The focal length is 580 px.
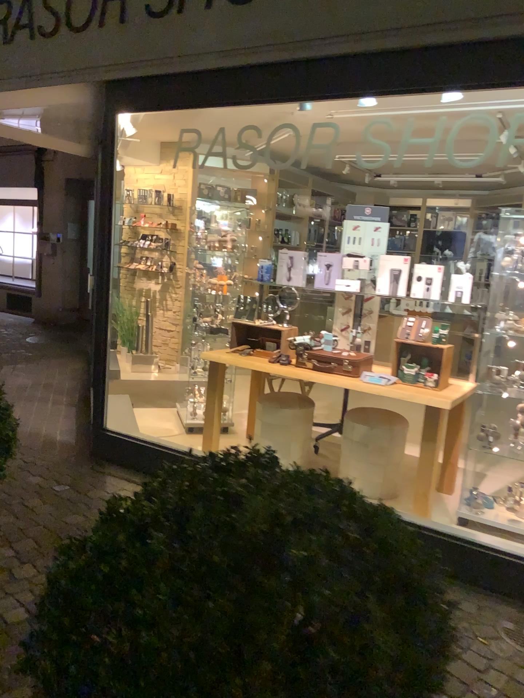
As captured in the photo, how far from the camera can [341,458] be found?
144 inches

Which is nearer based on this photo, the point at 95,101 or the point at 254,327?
the point at 95,101

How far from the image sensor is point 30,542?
2.71m

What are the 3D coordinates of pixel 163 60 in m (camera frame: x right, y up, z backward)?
(-0.54, 1.57, -3.25)

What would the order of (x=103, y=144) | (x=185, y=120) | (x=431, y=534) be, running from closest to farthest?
1. (x=431, y=534)
2. (x=185, y=120)
3. (x=103, y=144)

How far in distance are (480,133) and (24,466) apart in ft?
10.2

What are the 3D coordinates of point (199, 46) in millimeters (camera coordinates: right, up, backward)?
(-330, 1576, -3109)

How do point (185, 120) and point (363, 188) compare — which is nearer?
point (363, 188)

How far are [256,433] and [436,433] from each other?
1.16 meters

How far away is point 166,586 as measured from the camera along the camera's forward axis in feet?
3.08

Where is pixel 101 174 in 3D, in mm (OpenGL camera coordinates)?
(-1007, 1051, -3666)

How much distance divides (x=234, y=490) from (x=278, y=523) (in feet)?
0.41

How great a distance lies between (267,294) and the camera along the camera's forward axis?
4.10 m

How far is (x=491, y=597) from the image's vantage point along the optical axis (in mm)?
2543

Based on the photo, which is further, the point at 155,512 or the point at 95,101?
the point at 95,101

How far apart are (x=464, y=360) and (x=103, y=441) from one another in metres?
2.36

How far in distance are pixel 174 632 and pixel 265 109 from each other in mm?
2751

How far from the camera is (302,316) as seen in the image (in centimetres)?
437

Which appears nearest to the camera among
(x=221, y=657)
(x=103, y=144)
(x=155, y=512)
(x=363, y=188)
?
(x=221, y=657)

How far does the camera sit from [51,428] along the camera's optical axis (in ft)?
14.3

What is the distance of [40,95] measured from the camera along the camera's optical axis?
12.7 ft

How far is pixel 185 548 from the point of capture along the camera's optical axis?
102 cm

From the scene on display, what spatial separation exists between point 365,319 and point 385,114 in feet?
4.68
